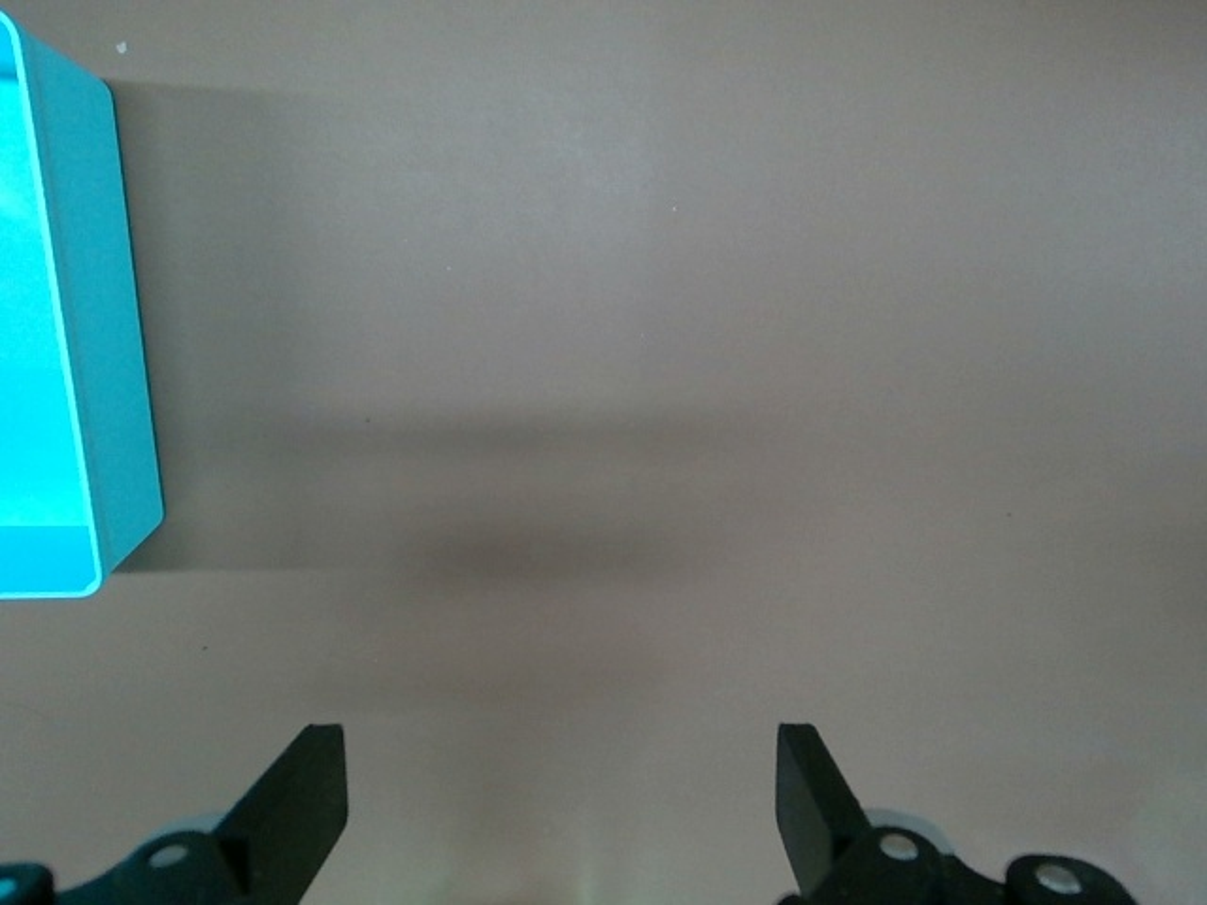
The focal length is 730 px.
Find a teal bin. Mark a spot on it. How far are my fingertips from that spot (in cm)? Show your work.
Where the fingertips would meet: at (563, 737), depth: about 16.4 cm
Teal bin: at (89, 485), depth: about 42.8 cm
Ahead = object depth - fingertip depth = 42.8 - 16.4 = 26.4 cm
Right of the fingertips: about -29.7 cm
Down from the fingertips: about -4.8 cm
Distance = sqrt(ahead^2 + right^2 + down^2) = sqrt(26.4^2 + (-29.7)^2 + (-4.8)^2) = 40.0 cm
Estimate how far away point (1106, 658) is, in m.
0.658
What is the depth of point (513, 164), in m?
0.497
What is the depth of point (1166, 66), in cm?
52.5
